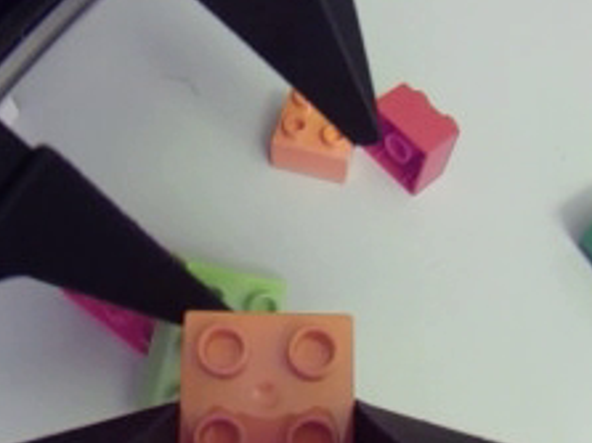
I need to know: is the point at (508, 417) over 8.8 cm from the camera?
yes
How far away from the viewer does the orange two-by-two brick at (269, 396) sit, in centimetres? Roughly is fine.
It's about 11 cm away.
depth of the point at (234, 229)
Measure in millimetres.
It's about 238 mm away.
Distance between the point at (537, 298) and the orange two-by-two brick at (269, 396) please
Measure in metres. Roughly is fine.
That's roughly 0.16 m.
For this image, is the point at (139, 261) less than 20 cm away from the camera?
yes
